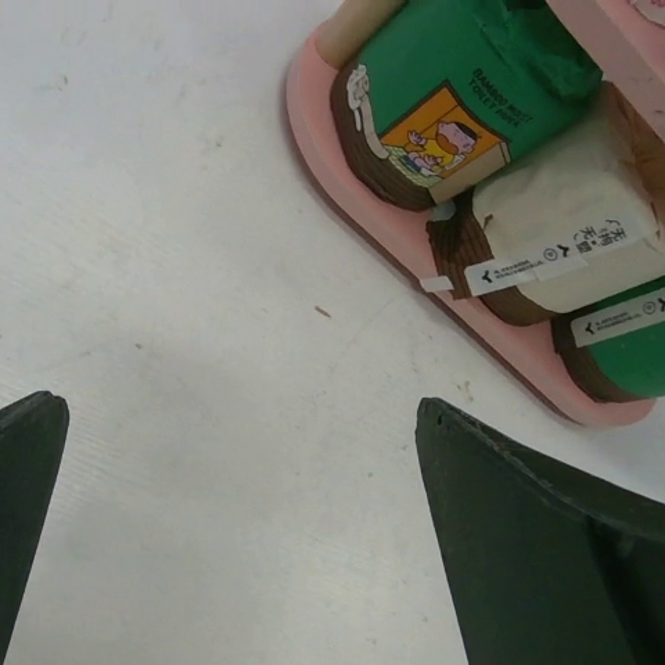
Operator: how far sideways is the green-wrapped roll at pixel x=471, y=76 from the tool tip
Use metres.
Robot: 0.112 metres to the right
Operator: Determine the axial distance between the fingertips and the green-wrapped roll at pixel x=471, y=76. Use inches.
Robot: ~8.5 inches
